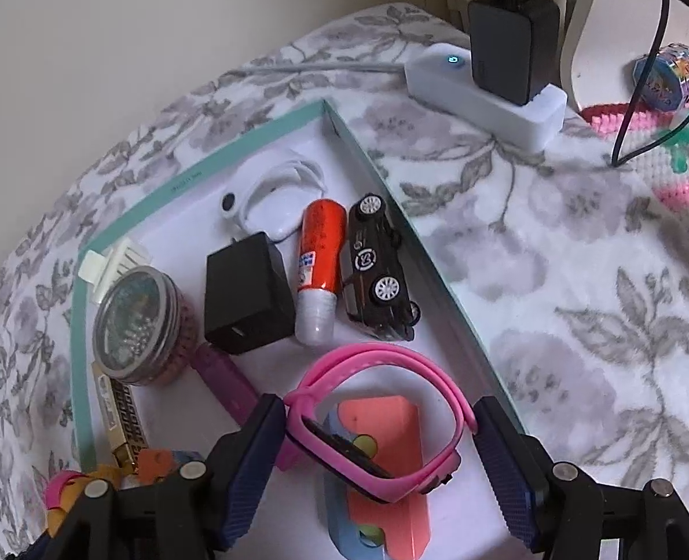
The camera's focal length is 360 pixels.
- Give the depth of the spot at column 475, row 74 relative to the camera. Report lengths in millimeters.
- 189 millimetres
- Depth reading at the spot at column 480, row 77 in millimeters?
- 186 millimetres
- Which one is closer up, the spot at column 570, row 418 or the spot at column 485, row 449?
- the spot at column 485, row 449
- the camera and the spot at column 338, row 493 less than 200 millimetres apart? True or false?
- true
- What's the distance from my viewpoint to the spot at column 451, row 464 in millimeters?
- 106 millimetres
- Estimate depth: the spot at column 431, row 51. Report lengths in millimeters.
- 227 millimetres
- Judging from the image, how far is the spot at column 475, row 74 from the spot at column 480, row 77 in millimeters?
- 5 millimetres
